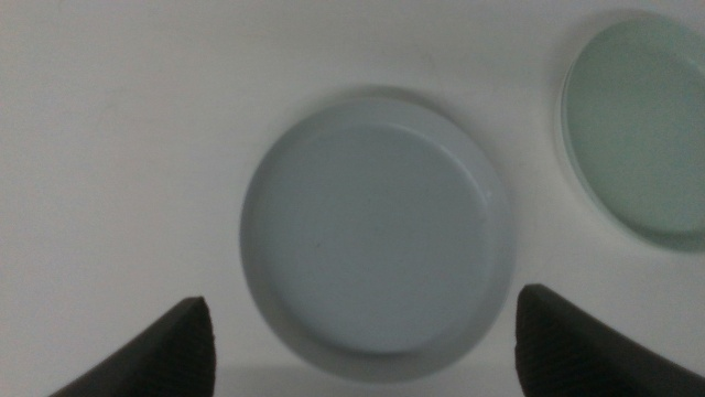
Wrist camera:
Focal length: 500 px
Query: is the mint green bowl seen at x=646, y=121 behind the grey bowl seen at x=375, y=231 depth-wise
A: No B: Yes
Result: B
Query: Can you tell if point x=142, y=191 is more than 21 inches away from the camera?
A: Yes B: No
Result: B
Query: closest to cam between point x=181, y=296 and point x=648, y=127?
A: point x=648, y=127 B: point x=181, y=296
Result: B
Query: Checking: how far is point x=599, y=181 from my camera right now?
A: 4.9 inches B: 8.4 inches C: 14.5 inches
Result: C
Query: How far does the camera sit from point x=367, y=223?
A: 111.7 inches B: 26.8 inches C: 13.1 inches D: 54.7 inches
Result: C
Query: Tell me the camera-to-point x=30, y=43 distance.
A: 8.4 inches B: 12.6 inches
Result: B
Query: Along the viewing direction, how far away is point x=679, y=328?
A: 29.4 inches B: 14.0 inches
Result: B
